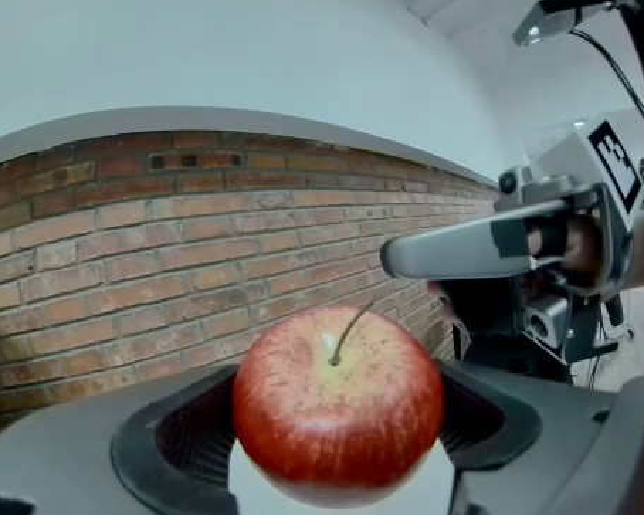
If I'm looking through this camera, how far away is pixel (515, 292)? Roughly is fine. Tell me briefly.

The distance from the camera to pixel (515, 292) is 12 centimetres.

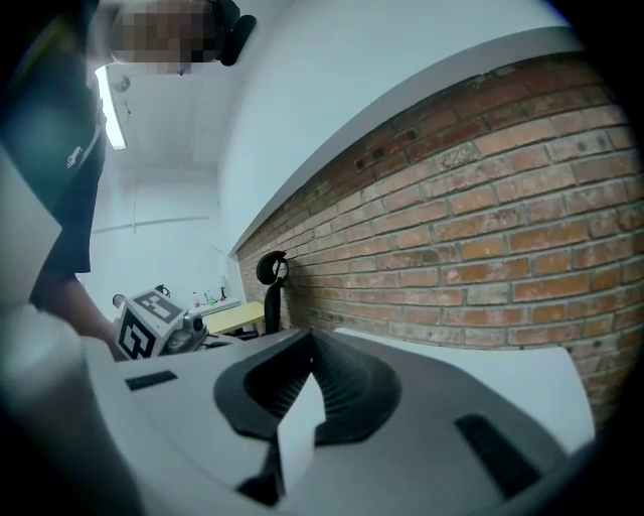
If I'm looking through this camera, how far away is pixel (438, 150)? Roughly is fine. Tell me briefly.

The distance from the camera to pixel (438, 150) is 29 centimetres.

